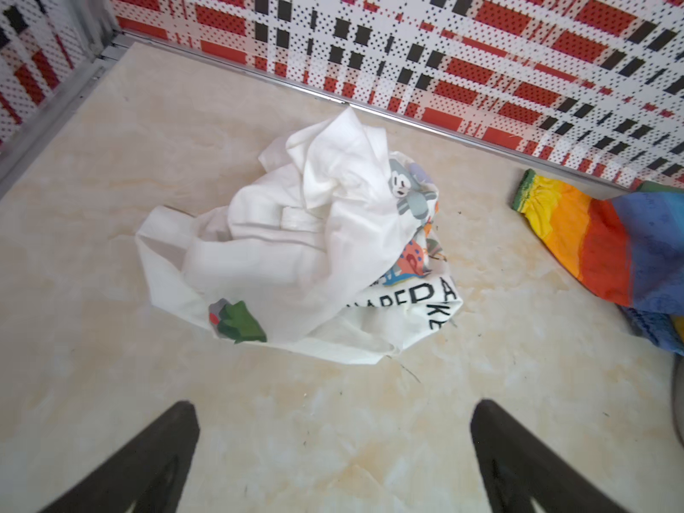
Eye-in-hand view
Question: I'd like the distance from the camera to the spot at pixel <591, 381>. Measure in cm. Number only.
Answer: 32.3

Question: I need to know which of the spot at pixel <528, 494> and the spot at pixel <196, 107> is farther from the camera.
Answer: spot at pixel <196, 107>

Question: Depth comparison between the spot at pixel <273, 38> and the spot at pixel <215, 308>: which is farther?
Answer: spot at pixel <273, 38>

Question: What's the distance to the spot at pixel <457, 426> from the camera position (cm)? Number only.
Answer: 26.5

